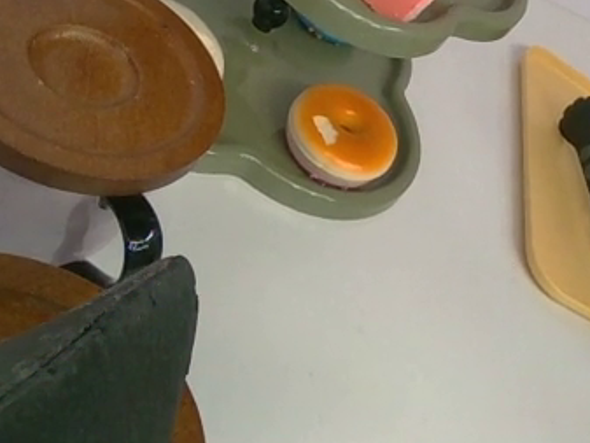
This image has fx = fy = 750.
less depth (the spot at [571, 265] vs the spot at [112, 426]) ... spot at [112, 426]
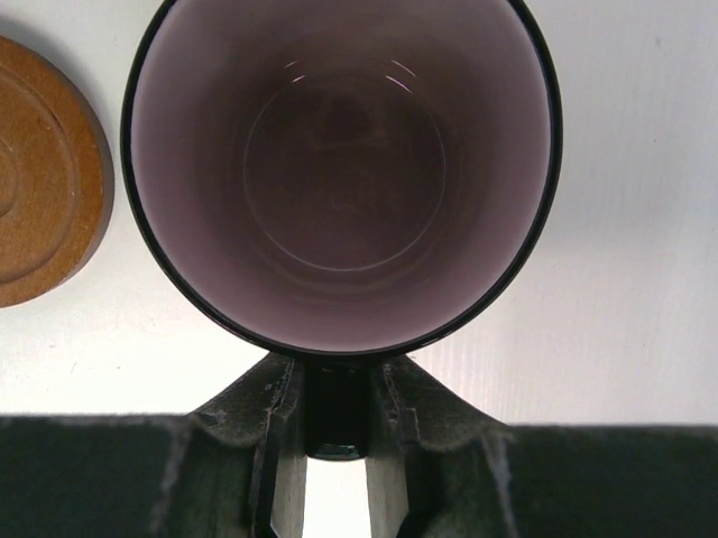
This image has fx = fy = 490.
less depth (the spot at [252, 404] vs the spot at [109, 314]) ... spot at [252, 404]
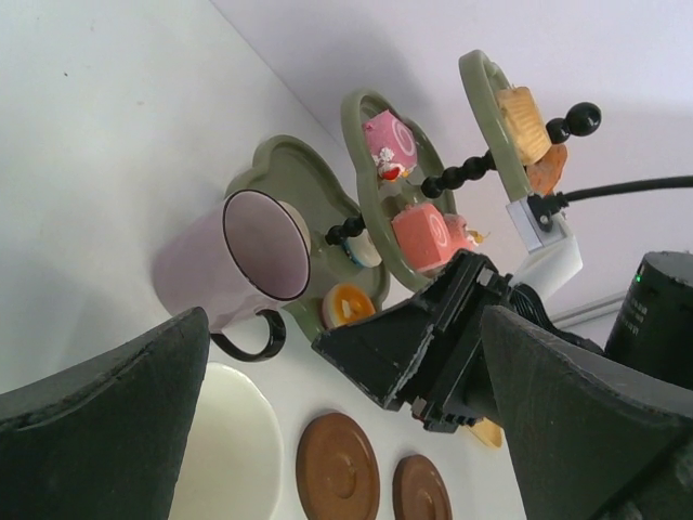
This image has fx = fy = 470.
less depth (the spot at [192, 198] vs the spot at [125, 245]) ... spot at [125, 245]
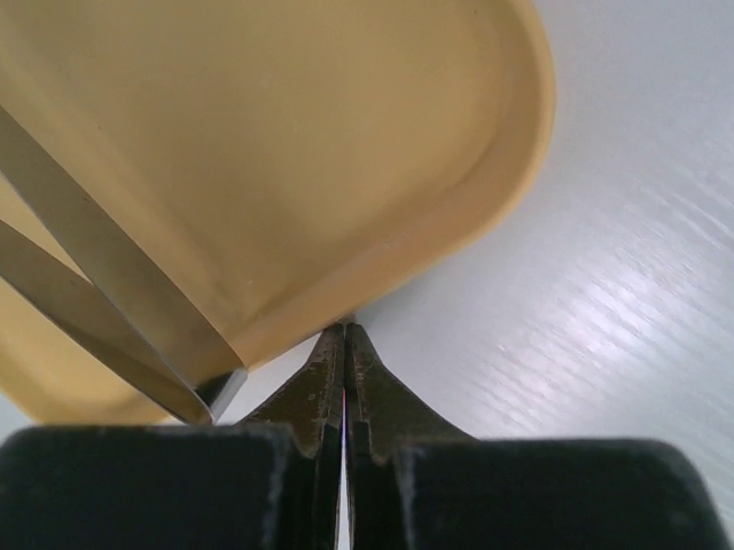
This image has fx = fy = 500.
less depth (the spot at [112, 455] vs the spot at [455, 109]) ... spot at [112, 455]
